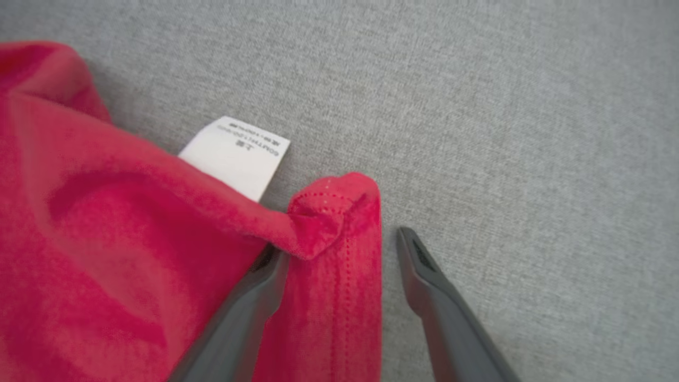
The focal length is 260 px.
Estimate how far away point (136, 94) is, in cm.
10.5
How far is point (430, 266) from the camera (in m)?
0.081
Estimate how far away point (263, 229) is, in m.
0.088
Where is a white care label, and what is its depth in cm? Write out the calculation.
Location: (248, 158)
Edges: (199, 132), (274, 172)
Apparent span = sqrt((274 - 199)^2 + (172 - 132)^2) = 85 px
Real span ≈ 3.2 cm
Distance = focal length * real span / apparent span = 260 * 3.2 / 85 = 9.8 cm
